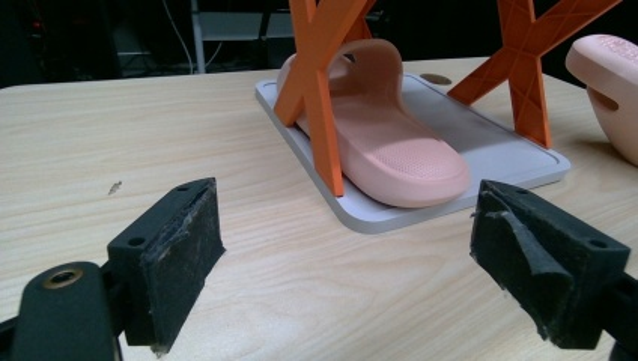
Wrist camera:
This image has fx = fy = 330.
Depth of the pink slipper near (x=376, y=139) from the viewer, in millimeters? About 249 mm
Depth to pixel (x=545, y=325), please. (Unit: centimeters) About 7.1 cm
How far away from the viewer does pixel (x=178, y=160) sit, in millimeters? About 275 mm
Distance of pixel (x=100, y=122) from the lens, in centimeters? About 31.0 cm
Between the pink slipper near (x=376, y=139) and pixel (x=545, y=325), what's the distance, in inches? About 7.4 in
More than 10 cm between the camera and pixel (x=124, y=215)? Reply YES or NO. YES
